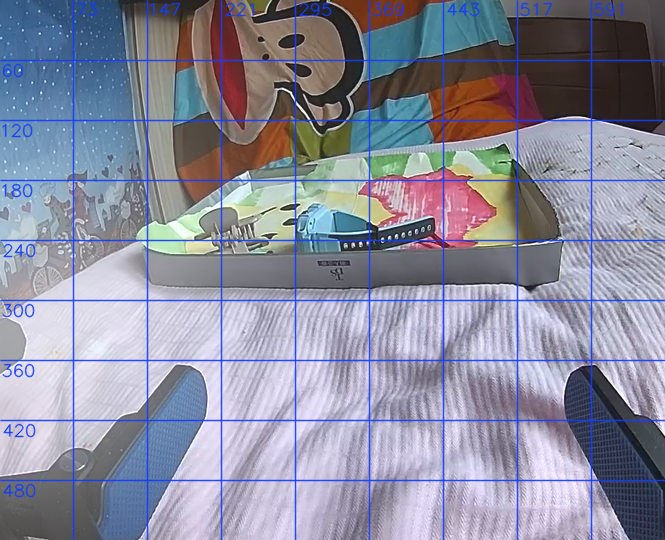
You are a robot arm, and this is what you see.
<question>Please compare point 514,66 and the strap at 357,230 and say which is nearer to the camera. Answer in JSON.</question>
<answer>{"result": "strap at 357,230"}</answer>
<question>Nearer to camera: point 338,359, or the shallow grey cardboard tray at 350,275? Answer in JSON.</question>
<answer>{"result": "point 338,359"}</answer>
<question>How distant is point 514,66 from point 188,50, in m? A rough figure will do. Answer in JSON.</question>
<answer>{"result_m": 1.2}</answer>
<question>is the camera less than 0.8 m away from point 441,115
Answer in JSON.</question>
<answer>{"result": false}</answer>
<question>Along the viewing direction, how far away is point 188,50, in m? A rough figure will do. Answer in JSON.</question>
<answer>{"result_m": 1.4}</answer>
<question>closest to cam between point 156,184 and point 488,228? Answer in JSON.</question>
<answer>{"result": "point 488,228"}</answer>
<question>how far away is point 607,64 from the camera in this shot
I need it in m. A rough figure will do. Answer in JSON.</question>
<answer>{"result_m": 1.3}</answer>
